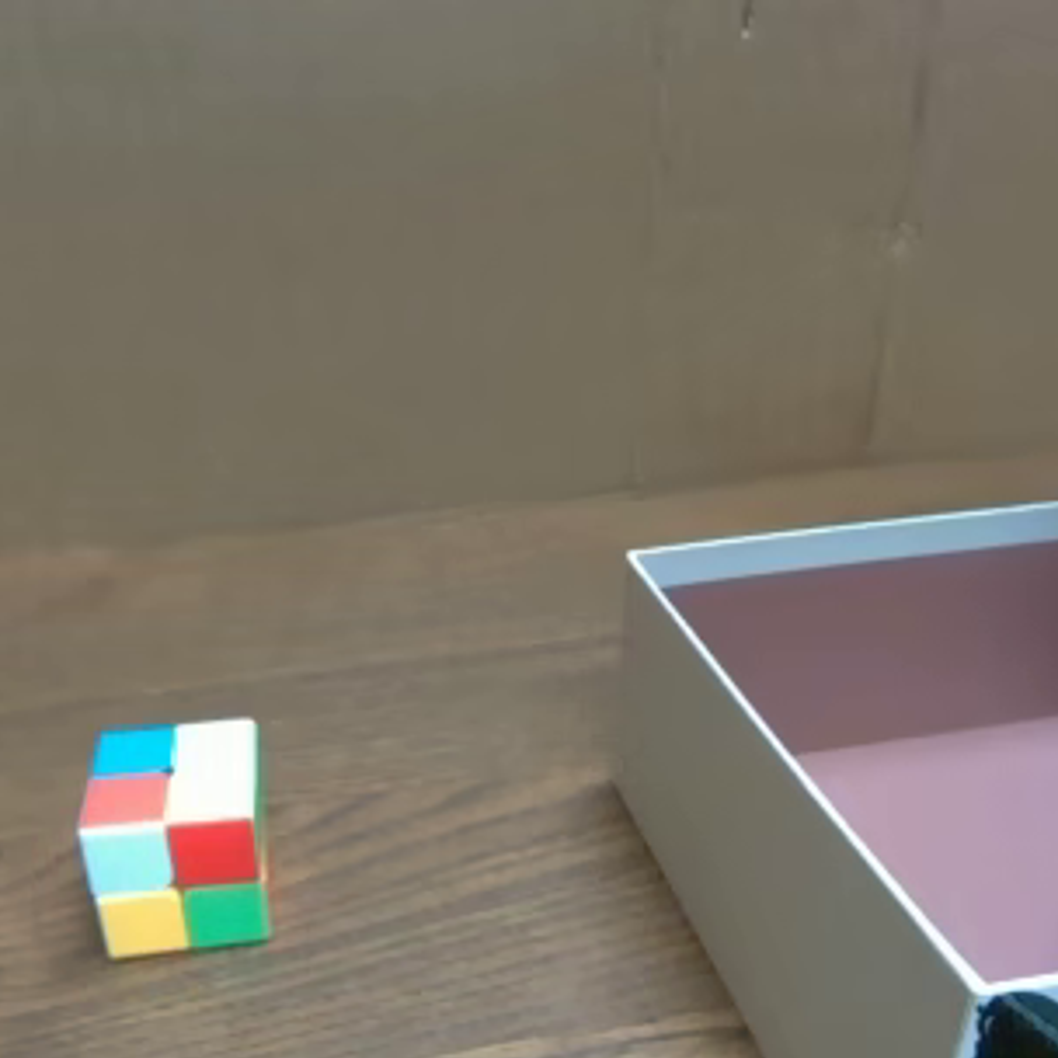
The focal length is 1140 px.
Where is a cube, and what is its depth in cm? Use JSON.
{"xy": [168, 802], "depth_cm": 32.2}
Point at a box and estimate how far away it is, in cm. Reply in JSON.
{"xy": [1042, 753], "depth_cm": 41.1}
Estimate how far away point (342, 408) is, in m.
0.589
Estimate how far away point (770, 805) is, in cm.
27.5
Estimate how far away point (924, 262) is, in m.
0.608
